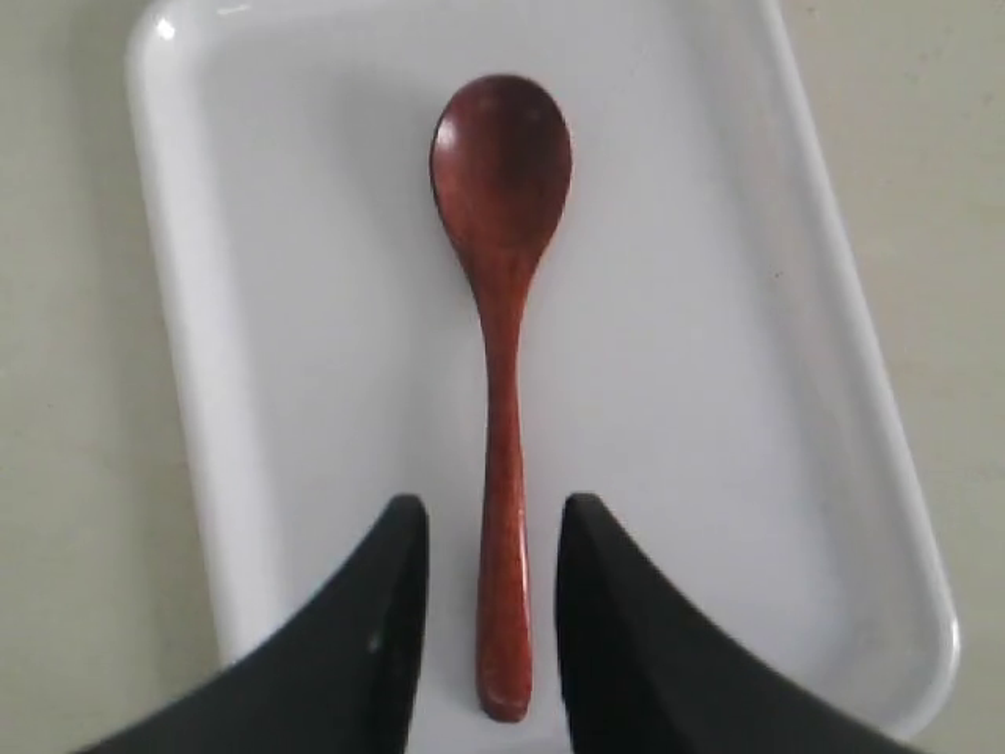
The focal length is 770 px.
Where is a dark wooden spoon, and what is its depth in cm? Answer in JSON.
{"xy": [500, 161], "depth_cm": 22.1}
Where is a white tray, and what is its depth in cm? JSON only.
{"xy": [702, 377], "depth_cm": 22.9}
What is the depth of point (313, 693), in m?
0.068
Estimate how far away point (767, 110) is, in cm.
23.5
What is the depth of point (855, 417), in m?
0.224
